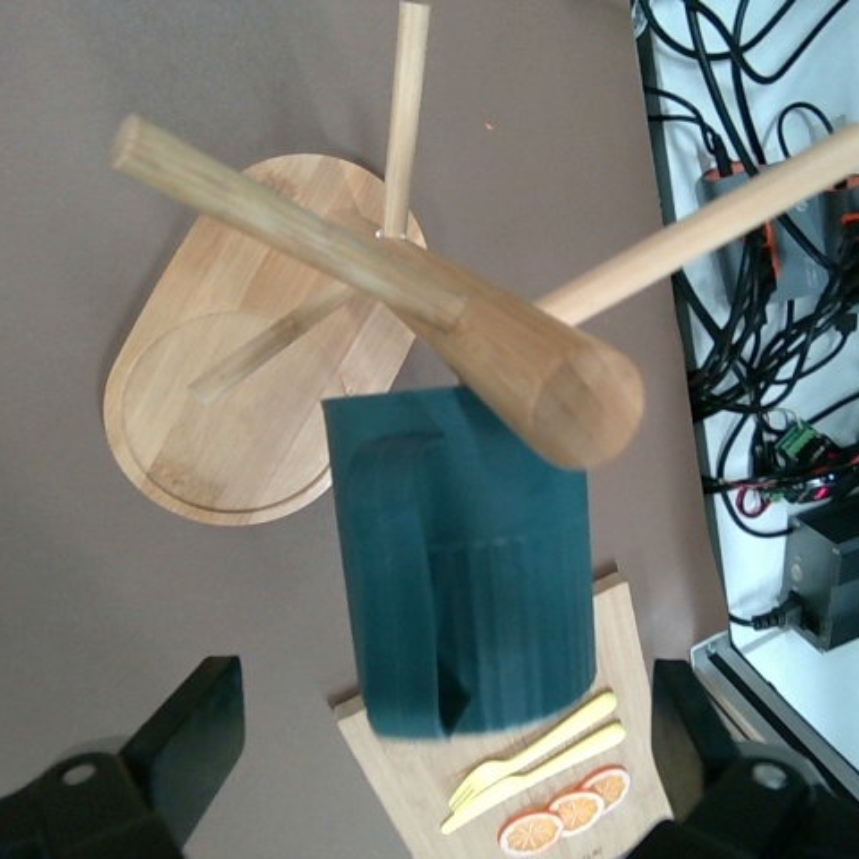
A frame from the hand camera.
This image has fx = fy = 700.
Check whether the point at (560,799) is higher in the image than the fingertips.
Nope.
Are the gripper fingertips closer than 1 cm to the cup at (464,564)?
nope
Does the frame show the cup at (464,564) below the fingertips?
Nope.
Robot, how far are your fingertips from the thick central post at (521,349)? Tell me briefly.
8.6 cm from the fingertips.
